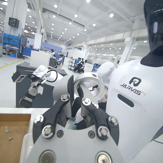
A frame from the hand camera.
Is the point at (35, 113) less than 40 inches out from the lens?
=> yes
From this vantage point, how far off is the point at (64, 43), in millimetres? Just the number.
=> 6913
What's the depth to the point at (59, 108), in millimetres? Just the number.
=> 76
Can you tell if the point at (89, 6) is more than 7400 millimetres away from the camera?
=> no
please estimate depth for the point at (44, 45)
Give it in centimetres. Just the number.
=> 620.0
